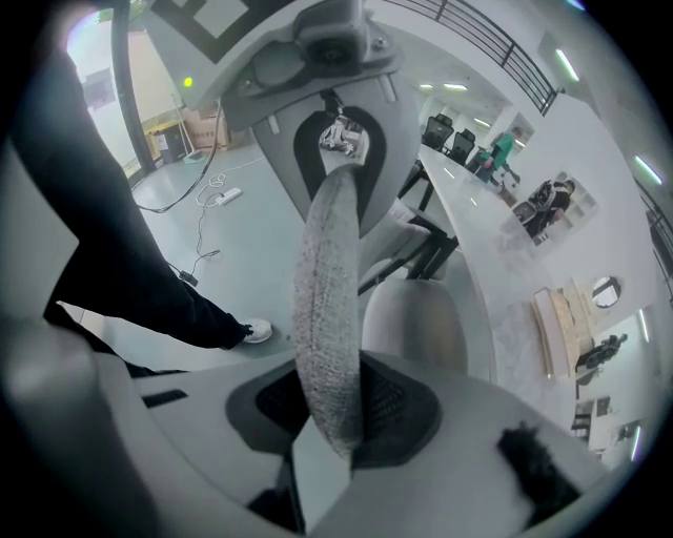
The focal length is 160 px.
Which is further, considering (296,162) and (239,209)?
(239,209)

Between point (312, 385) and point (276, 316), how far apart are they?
0.84 metres

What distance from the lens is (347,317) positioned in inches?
2.94

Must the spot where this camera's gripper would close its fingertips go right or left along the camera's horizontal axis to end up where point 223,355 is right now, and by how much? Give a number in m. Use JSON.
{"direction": "left", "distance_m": 0.593}

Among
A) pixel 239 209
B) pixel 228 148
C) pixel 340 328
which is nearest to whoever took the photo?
pixel 340 328

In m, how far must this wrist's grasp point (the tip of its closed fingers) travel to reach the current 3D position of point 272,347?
0.80

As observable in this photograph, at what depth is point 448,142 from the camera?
82.86 inches

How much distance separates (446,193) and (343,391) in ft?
1.38

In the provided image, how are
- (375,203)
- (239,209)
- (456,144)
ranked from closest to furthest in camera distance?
(375,203)
(239,209)
(456,144)

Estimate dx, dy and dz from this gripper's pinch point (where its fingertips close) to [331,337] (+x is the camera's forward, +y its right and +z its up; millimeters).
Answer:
(-39, 4, 23)

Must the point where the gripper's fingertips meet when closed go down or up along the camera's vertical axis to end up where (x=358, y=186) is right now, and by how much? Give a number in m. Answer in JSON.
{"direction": "up", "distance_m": 0.111}

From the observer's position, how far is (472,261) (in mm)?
192

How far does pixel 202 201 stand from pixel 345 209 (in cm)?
161.6

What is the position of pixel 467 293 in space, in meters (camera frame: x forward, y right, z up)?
(1.266, 1.235, -0.222)

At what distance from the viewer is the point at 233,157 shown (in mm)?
1464

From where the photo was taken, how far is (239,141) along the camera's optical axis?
64.65 inches

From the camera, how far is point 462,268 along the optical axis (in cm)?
141.1

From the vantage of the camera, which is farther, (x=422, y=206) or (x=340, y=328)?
(x=422, y=206)

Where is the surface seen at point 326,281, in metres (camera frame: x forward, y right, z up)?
(0.075, -0.006, -0.005)

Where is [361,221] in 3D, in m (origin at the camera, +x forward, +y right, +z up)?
(0.113, 0.016, 0.037)

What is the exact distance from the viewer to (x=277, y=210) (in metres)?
1.15

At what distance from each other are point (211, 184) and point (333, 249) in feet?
5.96

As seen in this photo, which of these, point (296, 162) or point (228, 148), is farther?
point (228, 148)

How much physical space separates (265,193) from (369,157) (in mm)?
1436

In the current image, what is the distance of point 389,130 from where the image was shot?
0.226ft

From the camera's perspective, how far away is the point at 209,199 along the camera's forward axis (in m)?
1.06

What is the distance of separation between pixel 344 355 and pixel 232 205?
144.4cm
